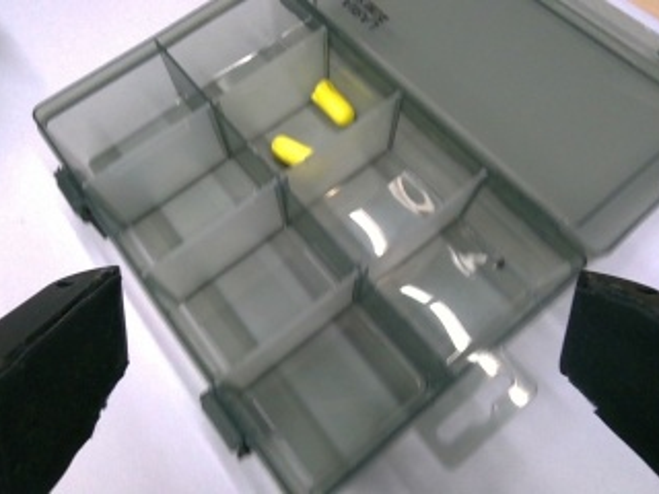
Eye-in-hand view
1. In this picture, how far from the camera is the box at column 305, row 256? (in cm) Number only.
20.4
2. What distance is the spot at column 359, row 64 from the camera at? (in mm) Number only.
204
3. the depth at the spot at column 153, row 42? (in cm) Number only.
20.1
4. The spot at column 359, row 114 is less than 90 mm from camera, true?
No
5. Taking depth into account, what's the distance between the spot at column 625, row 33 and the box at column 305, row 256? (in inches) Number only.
8.1
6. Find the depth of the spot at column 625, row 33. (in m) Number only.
0.244
